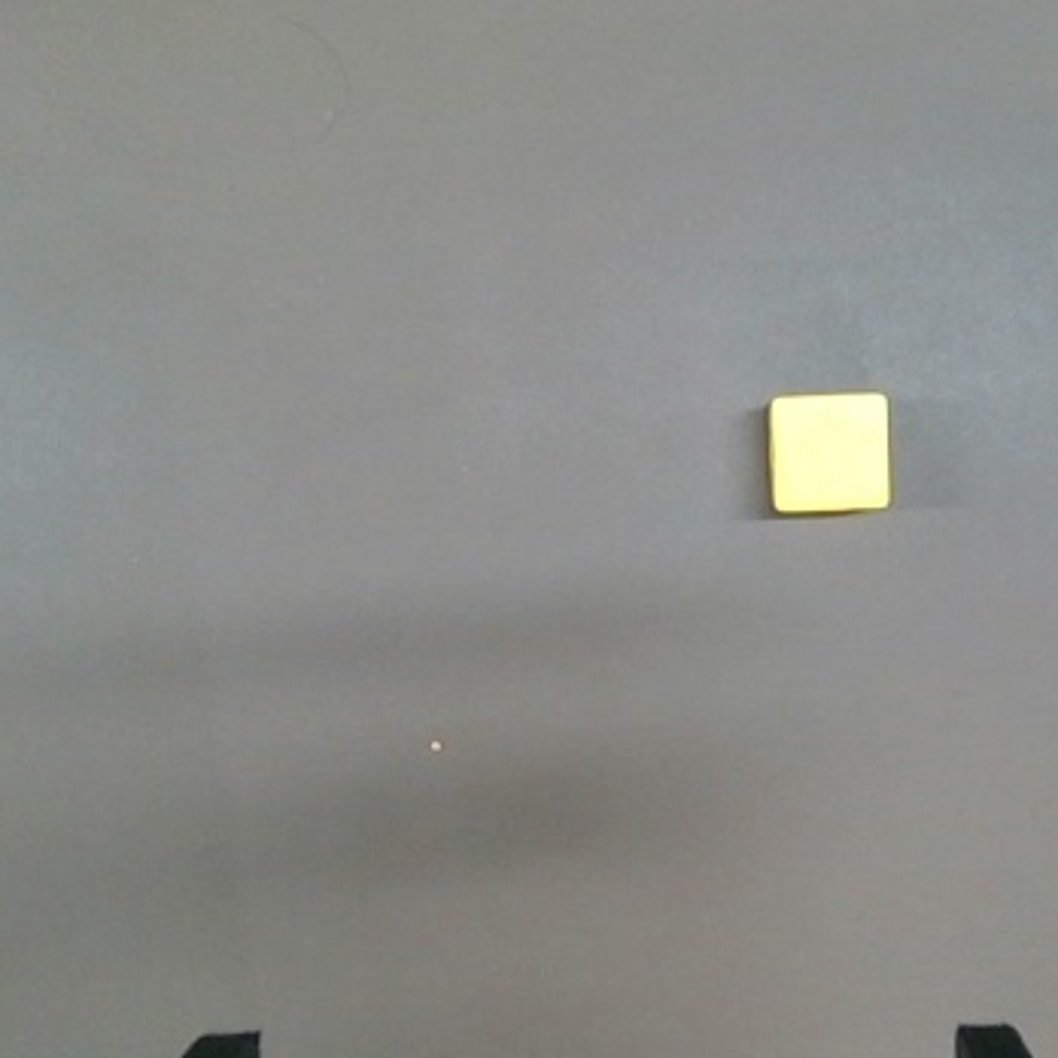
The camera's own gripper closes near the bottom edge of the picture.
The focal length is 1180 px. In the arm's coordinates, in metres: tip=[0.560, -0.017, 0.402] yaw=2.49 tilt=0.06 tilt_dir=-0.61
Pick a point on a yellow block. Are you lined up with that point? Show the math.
Yellow block: pixel (825, 436)
Where the gripper would land: (710, 645)
Error right in the image ≈ 0.051 m
Error up in the image ≈ 0.097 m
Image right, in the arm's axes = (cos(yaw), sin(yaw)) = (cos(2.49), sin(2.49)) = (-0.795, 0.606)
Image up, in the arm's axes = (-sin(yaw), cos(yaw)) = (-0.606, -0.795)
Move = error right * image right + error up * image up = 0.051 * (-0.795, 0.606) + 0.097 * (-0.606, -0.795) = (-0.099, -0.046) m
Goal = tip + move = (0.560, -0.017) + (-0.099, -0.046) = (0.461, -0.063) m
Length of the move = sqrt((-0.099)^2 + (-0.046)^2) = 0.109 m
Lined up (within 0.02 m)? 0.109 >= 0.02, so no
